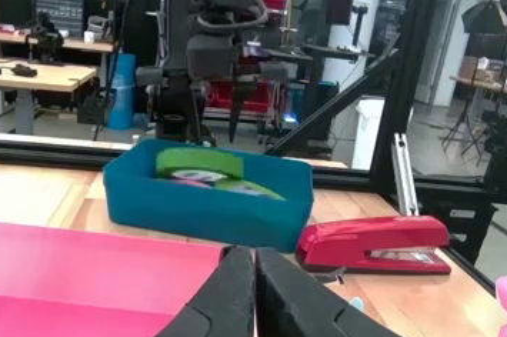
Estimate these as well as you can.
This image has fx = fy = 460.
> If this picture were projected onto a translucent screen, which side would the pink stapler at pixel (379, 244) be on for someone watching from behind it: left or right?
left
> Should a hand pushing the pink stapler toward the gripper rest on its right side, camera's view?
yes
